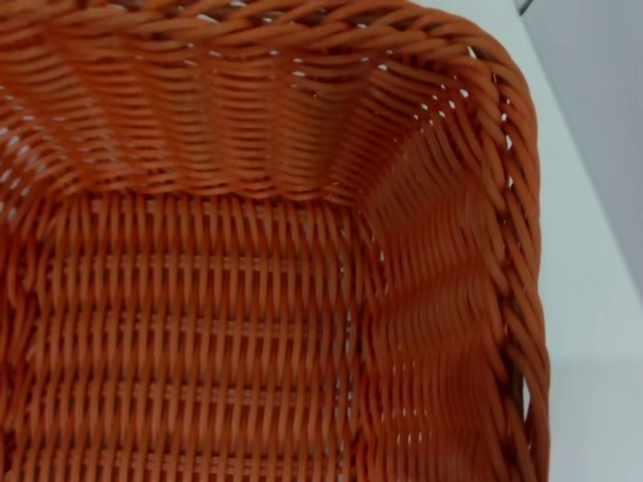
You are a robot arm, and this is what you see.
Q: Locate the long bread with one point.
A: I don't see the long bread anywhere in the frame.
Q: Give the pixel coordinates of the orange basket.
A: (251, 301)
